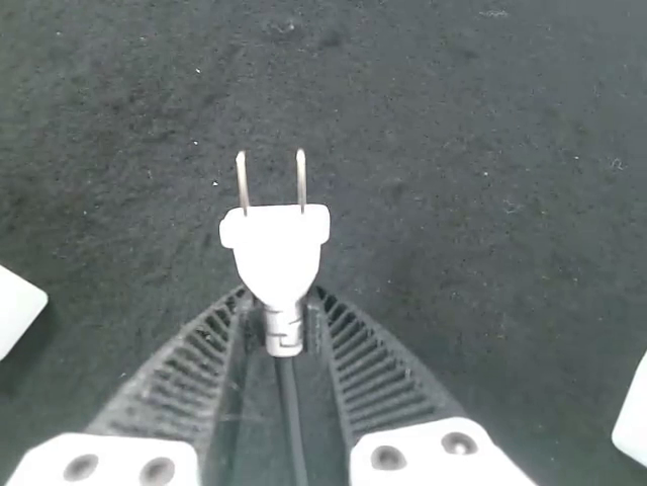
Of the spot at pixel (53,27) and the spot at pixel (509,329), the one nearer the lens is the spot at pixel (509,329).
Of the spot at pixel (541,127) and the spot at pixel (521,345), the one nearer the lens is the spot at pixel (521,345).
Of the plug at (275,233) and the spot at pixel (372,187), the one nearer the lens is the plug at (275,233).
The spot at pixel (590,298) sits 0.192 meters from the camera.
